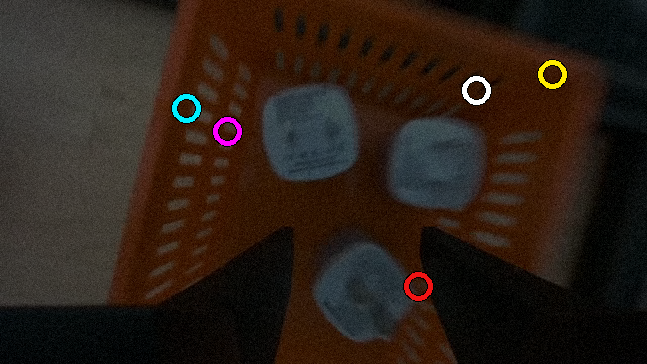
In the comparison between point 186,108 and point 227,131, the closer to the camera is point 186,108.
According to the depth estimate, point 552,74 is 9 centimetres from the camera.
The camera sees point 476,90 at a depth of 11 centimetres.
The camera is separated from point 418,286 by 14 centimetres.
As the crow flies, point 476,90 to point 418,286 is 8 centimetres.
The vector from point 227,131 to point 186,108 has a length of 3 centimetres.
